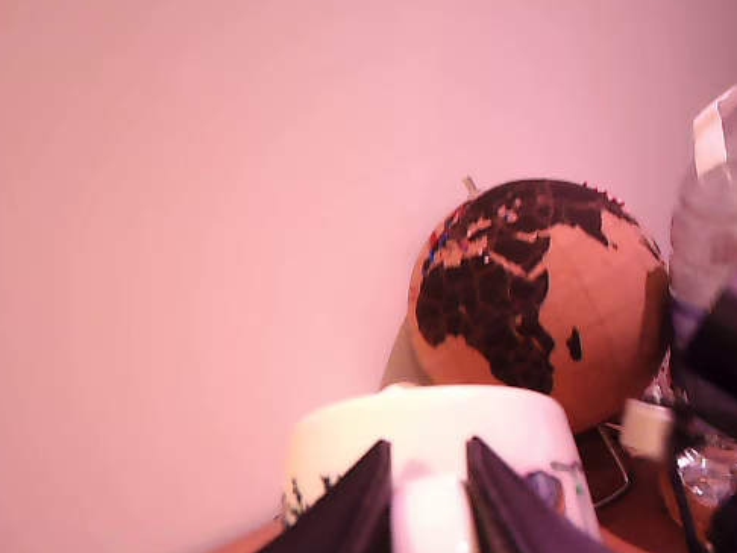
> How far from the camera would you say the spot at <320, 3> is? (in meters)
about 0.587 meters
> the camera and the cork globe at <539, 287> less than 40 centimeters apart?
no
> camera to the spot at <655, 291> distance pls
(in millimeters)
about 553 millimeters
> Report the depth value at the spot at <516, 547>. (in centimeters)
about 8.7 centimeters
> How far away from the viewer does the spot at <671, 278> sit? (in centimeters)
about 52.9 centimeters
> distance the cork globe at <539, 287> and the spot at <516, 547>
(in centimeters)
about 46.2 centimeters
